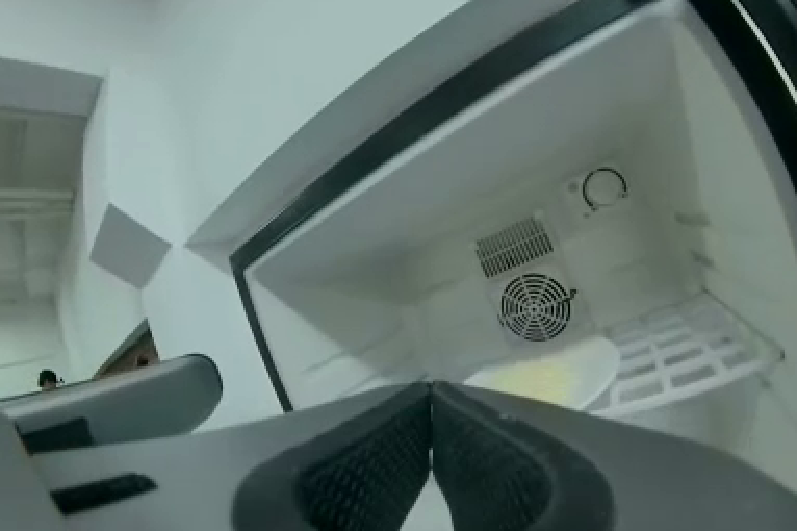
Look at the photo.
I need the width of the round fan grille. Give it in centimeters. approximately 7.8 centimetres
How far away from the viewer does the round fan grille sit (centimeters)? approximately 33.9 centimetres
